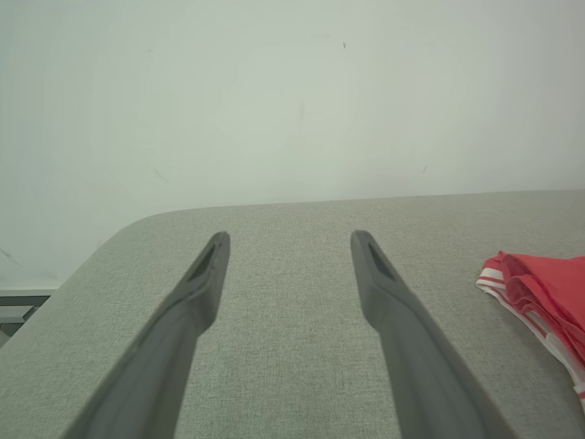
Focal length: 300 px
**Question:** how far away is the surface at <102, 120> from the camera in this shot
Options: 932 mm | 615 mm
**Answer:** 615 mm

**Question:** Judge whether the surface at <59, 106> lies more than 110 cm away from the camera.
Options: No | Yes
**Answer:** No

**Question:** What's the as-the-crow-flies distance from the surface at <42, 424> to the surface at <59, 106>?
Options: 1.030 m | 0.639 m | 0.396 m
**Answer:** 0.639 m

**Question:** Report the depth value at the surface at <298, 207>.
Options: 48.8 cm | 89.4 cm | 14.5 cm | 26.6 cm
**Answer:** 48.8 cm

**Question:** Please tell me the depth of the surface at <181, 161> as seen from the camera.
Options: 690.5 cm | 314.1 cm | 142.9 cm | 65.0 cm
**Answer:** 65.0 cm

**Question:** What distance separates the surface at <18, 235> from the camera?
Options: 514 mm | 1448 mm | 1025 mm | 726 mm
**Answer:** 726 mm

